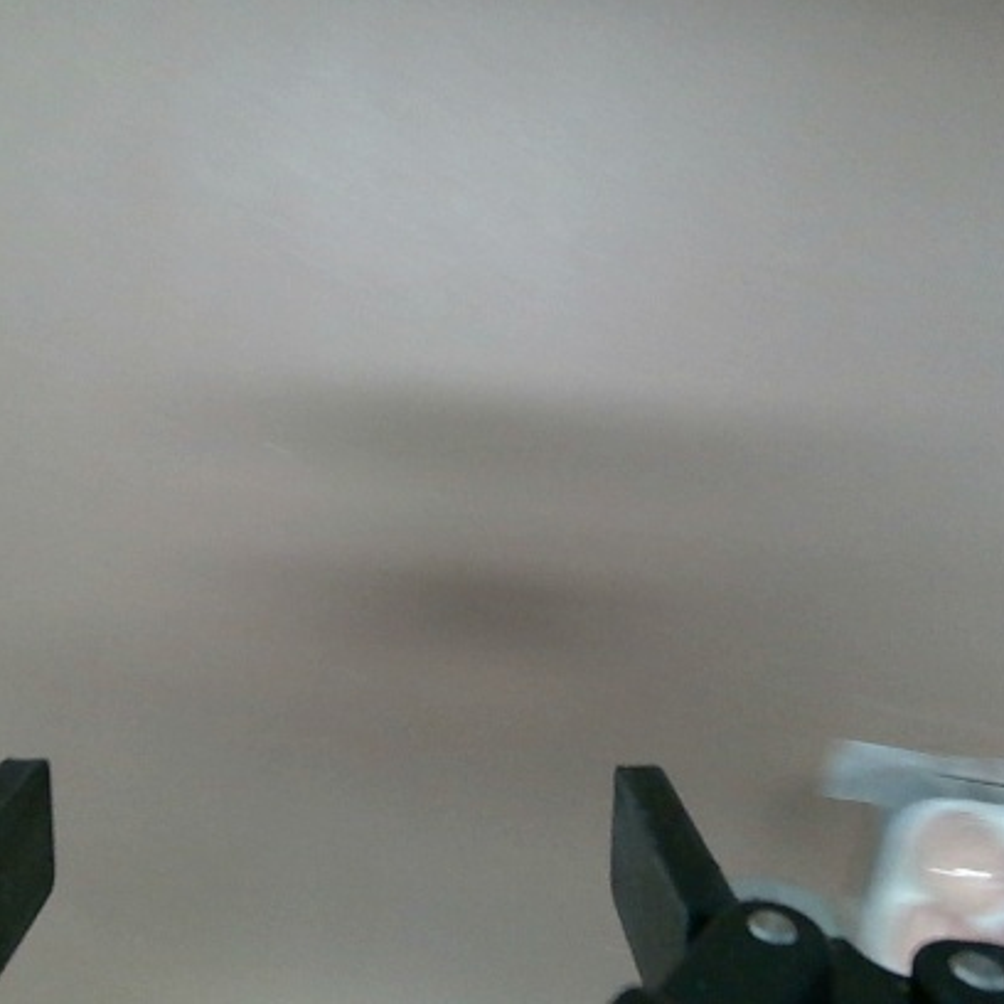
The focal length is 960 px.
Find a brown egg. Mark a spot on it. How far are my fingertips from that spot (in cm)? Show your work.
Where the fingertips would meet: pixel (336, 784), depth ~ 16.4 cm
Brown egg: pixel (960, 855), depth ~ 43.7 cm
Forward = object depth - fingertip depth = 43.7 - 16.4 = 27.3 cm
Right of the fingertips ~ 27.1 cm
Down from the fingertips ~ 13.7 cm
Total distance = sqrt(forward**2 + right**2 + down**2) = sqrt(27.3**2 + 27.1**2 + 13.7**2) = 40.8 cm
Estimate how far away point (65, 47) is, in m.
0.442
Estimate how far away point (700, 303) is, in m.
0.439
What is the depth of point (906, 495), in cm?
44.6
